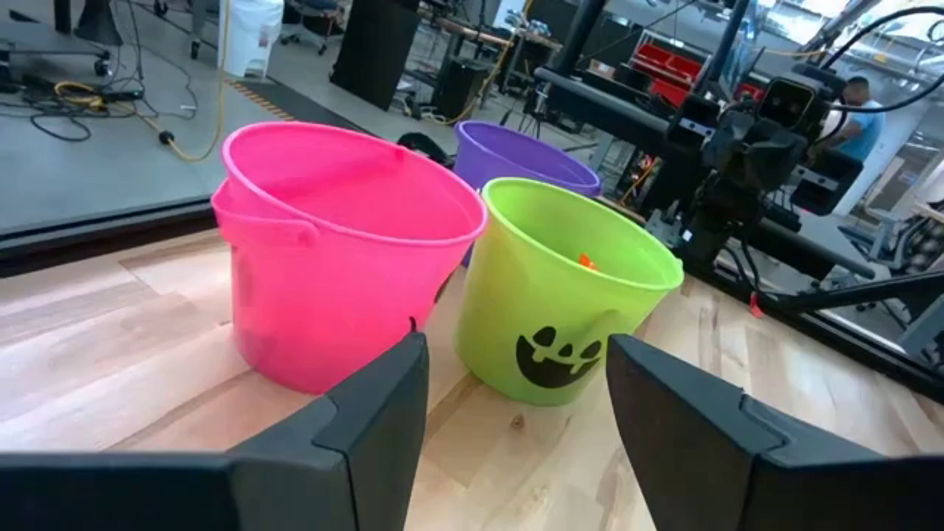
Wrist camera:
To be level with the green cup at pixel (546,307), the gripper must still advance 6.3 inches.
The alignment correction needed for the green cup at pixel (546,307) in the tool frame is 1.2 inches right and 2.4 inches down.
